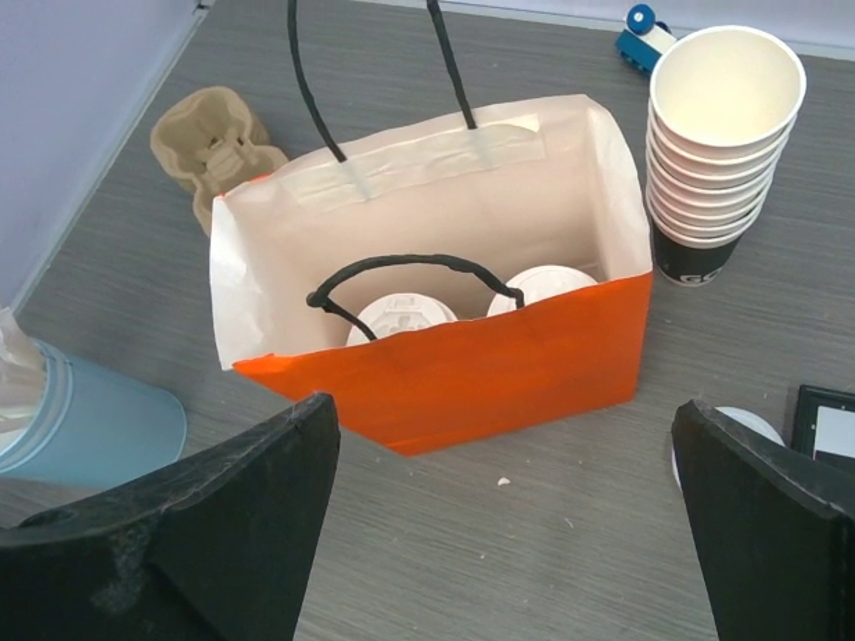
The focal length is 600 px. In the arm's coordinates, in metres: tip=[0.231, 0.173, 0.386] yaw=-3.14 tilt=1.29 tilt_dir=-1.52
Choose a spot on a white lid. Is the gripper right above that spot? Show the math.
White lid: pixel (403, 312)
Where the gripper would land: (588, 542)
Error right in the image: about -0.117 m
Error up in the image: about 0.147 m
Image right, in the arm's axes = (cos(yaw), sin(yaw)) = (cos(-3.14), sin(-3.14)) = (-1.000, -0.002)
Image up, in the arm's axes = (-sin(yaw), cos(yaw)) = (0.002, -1.000)
Move = error right * image right + error up * image up = -0.117 * (-1.000, -0.002) + 0.147 * (0.002, -1.000) = (0.117, -0.147) m
New position = tip + move = (0.231, 0.173) + (0.117, -0.147) = (0.348, 0.026) m
Length of the move = sqrt(0.117^2 + (-0.147)^2) = 0.188 m
Lined up (within 0.02 m)? 0.188 >= 0.02, so no
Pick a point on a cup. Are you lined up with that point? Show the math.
Cup: pixel (729, 72)
Where the gripper would land: (588, 542)
Error right in the image: about 0.113 m
Error up in the image: about 0.259 m
Image right, in the arm's axes = (cos(yaw), sin(yaw)) = (cos(-3.14), sin(-3.14)) = (-1.000, -0.002)
Image up, in the arm's axes = (-sin(yaw), cos(yaw)) = (0.002, -1.000)
Move = error right * image right + error up * image up = 0.113 * (-1.000, -0.002) + 0.259 * (0.002, -1.000) = (-0.112, -0.259) m
New position = tip + move = (0.231, 0.173) + (-0.112, -0.259) = (0.119, -0.086) m
Length of the move = sqrt((-0.112)^2 + (-0.259)^2) = 0.282 m
Lined up (within 0.02 m)? 0.282 >= 0.02, so no
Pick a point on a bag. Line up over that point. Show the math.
Bag: pixel (505, 197)
Where the gripper would land: (588, 542)
Error right in the image: about -0.034 m
Error up in the image: about 0.198 m
Image right, in the arm's axes = (cos(yaw), sin(yaw)) = (cos(-3.14), sin(-3.14)) = (-1.000, -0.002)
Image up, in the arm's axes = (-sin(yaw), cos(yaw)) = (0.002, -1.000)
Move = error right * image right + error up * image up = -0.034 * (-1.000, -0.002) + 0.198 * (0.002, -1.000) = (0.034, -0.198) m
New position = tip + move = (0.231, 0.173) + (0.034, -0.198) = (0.265, -0.025) m
Length of the move = sqrt(0.034^2 + (-0.198)^2) = 0.201 m
Lined up before moving (within 0.02 m)? 0.201 >= 0.02, so no
